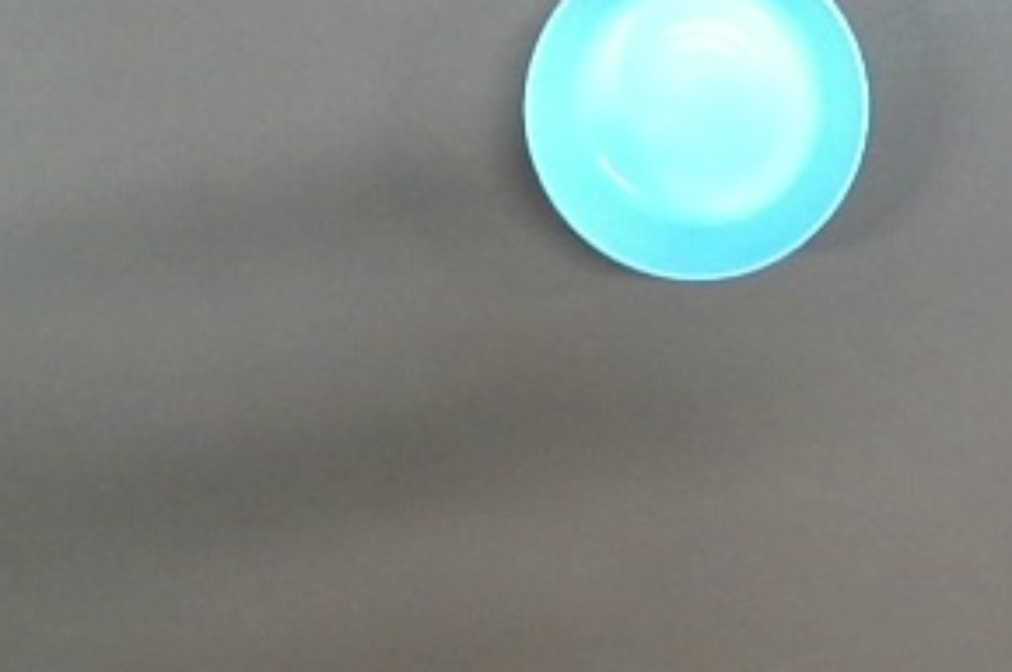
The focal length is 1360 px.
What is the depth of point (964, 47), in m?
0.51
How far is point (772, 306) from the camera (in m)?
0.53
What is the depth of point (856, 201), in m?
0.52
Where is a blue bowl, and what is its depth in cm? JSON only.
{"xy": [695, 106], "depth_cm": 51.2}
